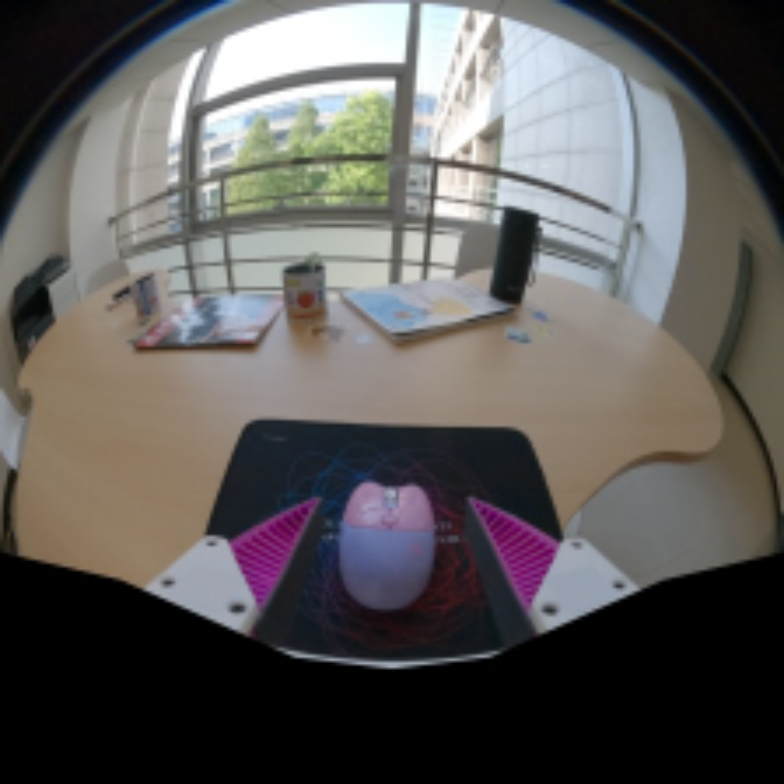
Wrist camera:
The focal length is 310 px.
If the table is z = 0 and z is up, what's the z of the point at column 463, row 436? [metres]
0.000 m
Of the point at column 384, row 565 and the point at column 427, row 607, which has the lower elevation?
the point at column 427, row 607
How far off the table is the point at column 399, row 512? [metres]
0.037 m
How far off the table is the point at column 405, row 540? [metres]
0.040 m
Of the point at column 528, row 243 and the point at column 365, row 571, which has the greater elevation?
the point at column 528, row 243
